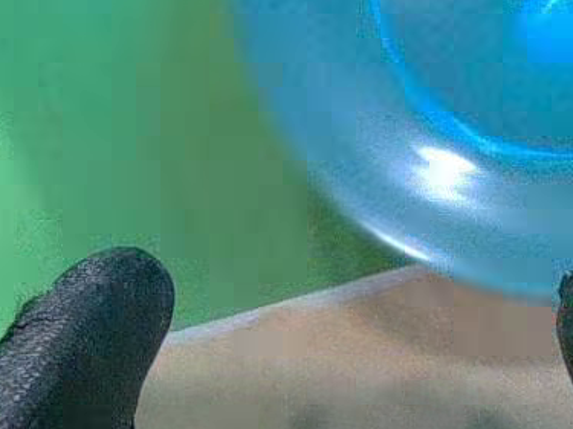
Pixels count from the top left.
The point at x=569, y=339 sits 9.7 centimetres from the camera.
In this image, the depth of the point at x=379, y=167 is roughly 26.4 centimetres.
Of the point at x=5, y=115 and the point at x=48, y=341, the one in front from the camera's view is the point at x=48, y=341.
